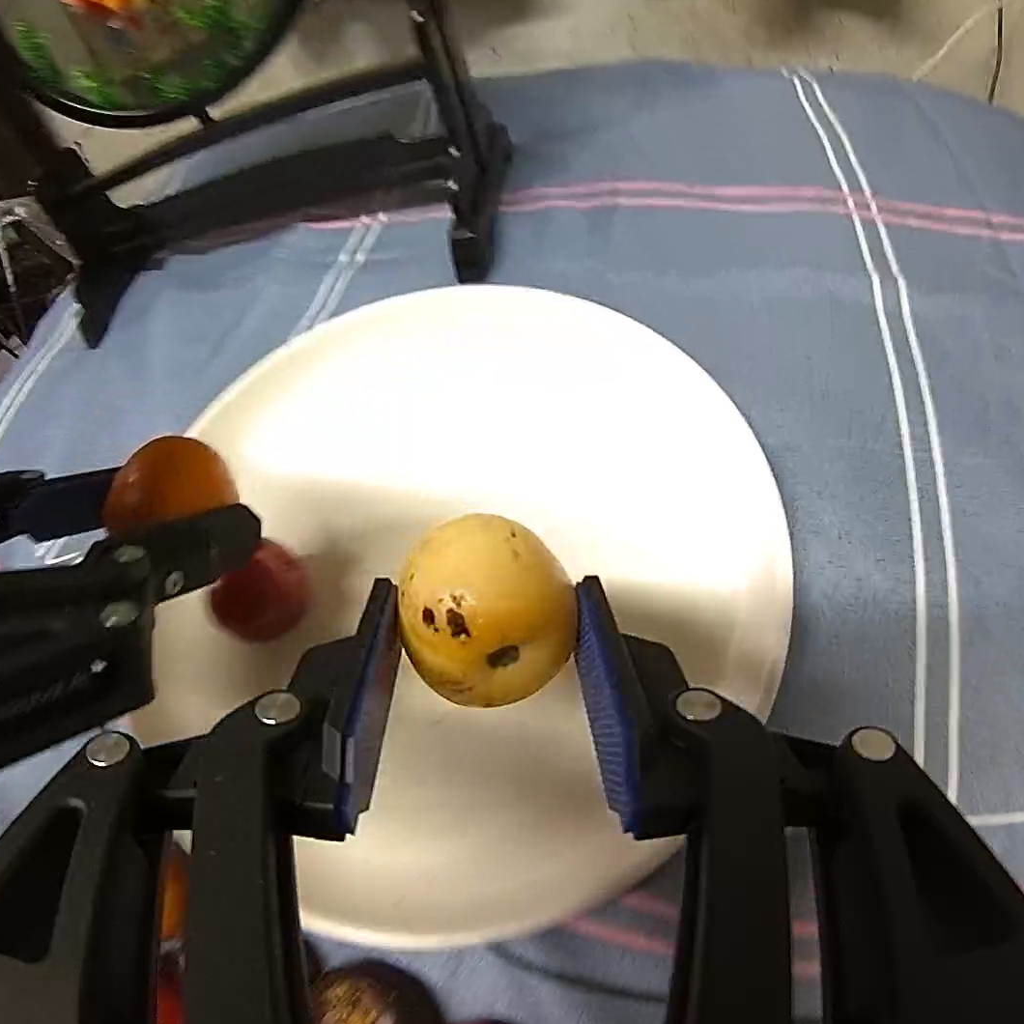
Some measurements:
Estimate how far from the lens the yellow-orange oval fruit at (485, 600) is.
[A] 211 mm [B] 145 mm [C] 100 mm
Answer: C
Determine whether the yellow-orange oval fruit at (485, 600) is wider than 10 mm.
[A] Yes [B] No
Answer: A
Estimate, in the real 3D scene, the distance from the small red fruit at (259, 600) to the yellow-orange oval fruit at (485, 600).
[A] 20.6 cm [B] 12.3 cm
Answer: B
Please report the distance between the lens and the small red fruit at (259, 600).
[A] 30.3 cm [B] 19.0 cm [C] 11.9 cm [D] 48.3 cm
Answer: B
